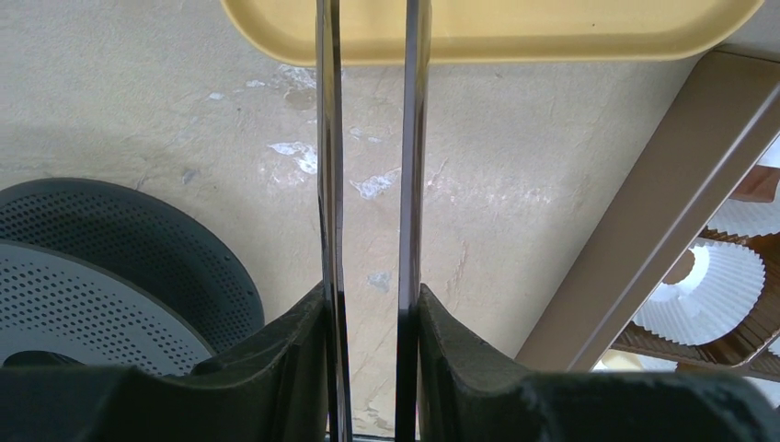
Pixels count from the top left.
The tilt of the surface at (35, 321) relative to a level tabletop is 1°.
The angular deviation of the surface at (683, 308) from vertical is 29°.
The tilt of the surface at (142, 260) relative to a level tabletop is 5°.
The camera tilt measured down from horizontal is 60°.
